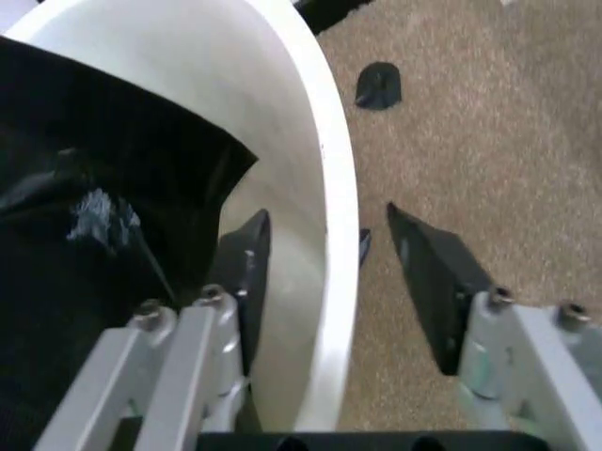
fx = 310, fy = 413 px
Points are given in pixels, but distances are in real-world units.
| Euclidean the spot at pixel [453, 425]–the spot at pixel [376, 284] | 0.124 m |
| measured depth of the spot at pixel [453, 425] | 0.284 m |
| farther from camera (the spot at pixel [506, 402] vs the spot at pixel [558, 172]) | the spot at pixel [558, 172] |
